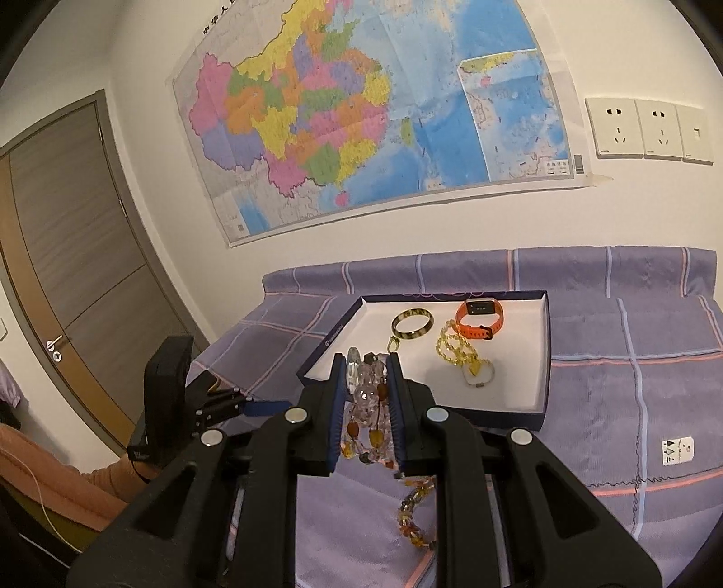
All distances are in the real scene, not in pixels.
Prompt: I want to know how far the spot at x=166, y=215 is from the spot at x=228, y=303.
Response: 53.7 cm.

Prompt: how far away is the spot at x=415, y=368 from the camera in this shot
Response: 32.9 cm.

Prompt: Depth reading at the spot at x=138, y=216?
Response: 109.3 cm.

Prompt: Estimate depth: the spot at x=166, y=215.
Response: 102.3 cm.

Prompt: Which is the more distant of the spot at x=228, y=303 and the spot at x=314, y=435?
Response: The spot at x=228, y=303.

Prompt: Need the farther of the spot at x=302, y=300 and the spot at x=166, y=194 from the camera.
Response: The spot at x=166, y=194.

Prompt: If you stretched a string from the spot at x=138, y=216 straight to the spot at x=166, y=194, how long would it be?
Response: 41.4 cm.

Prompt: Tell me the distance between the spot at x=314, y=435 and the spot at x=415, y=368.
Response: 27.5 cm.

